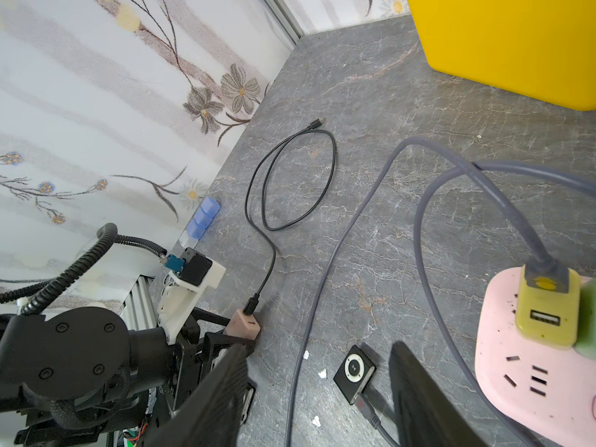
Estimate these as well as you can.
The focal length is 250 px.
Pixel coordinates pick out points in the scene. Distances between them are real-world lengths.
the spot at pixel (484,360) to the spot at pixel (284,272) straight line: 0.253 meters.
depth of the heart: Heart not found.
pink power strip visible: Yes.
